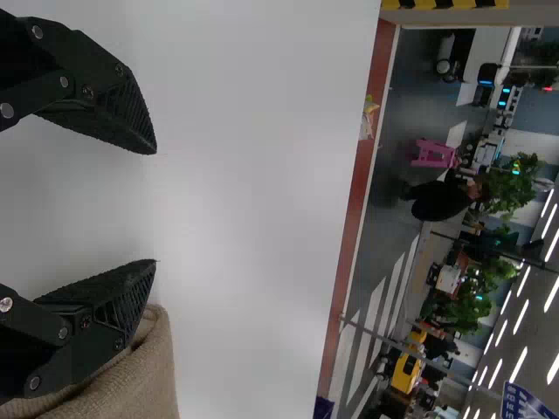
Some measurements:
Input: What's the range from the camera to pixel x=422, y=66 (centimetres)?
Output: approx. 358.4 cm
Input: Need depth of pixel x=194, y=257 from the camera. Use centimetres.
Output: approx. 31.8 cm
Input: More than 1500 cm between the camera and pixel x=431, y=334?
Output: no
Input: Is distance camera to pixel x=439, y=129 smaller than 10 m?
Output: yes
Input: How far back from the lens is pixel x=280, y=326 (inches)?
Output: approx. 20.3 in
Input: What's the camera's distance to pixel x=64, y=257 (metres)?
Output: approx. 0.218 m
